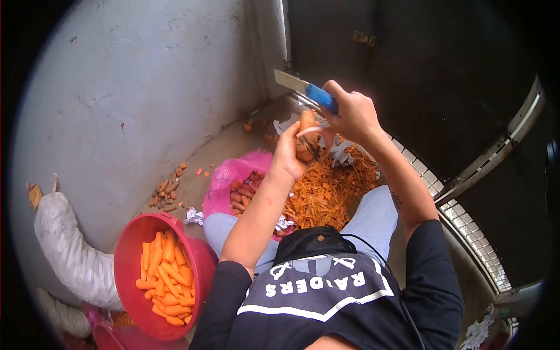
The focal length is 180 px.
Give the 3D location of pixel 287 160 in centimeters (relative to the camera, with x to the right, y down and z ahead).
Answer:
(0.1, -3.9, 30.8)

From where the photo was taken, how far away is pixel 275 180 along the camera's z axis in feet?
1.01

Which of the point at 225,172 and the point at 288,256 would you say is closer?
the point at 288,256

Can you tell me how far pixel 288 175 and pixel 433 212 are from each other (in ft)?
0.98

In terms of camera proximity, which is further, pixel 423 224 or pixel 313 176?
pixel 313 176

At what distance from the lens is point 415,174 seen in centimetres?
26.3

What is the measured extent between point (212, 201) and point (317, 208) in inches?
20.49

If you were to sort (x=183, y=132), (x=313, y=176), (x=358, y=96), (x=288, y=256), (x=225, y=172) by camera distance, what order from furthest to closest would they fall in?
1. (x=183, y=132)
2. (x=313, y=176)
3. (x=225, y=172)
4. (x=288, y=256)
5. (x=358, y=96)

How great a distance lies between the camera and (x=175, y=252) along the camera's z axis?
54.5 cm

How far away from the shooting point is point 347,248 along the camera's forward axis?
1.354ft

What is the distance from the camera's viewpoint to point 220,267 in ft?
1.00

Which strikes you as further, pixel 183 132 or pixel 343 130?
pixel 183 132

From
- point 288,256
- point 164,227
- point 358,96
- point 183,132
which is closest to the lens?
point 358,96

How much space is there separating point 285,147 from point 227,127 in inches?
48.99

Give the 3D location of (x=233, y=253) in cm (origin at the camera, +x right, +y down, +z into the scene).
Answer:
(-10.2, 13.5, 31.6)

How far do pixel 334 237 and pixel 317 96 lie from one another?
0.34 metres

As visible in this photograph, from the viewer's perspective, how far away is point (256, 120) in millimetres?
1386

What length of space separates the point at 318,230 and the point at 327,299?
0.23m

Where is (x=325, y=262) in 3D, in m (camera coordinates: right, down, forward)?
(0.068, 0.139, 0.288)

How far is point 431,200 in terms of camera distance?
0.864 ft

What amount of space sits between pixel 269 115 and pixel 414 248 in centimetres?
146.6

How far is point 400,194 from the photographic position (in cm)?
28.0

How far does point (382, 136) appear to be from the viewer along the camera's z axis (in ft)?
0.85
